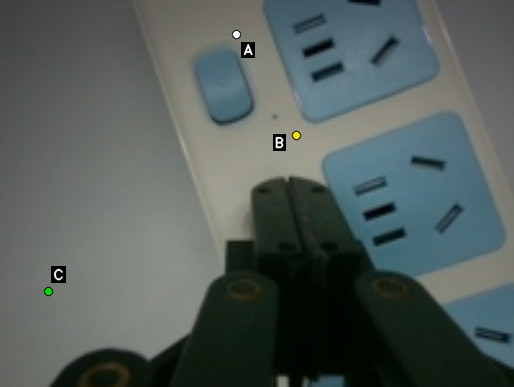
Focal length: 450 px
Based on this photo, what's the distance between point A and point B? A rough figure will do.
About 3 cm.
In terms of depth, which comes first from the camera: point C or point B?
Point B.
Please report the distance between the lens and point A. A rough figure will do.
About 11 cm.
